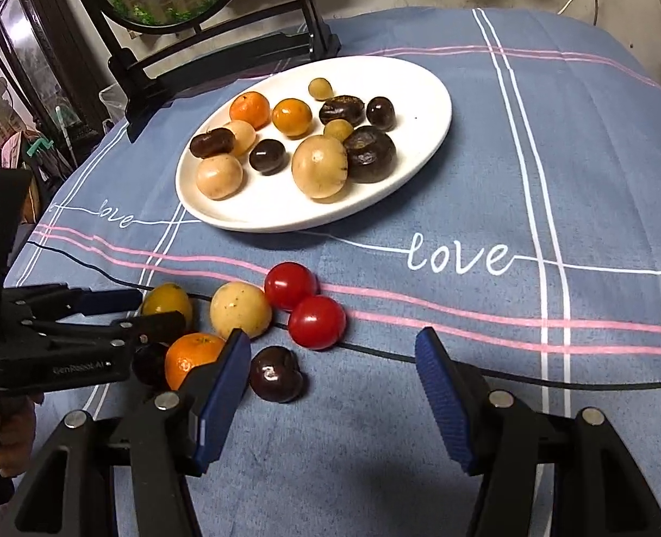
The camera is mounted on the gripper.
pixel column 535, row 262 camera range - 7 inches.
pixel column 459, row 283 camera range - 7 inches.
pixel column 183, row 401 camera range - 3 inches.
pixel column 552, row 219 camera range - 7 inches.
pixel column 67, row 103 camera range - 43 inches.
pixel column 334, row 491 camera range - 6 inches.
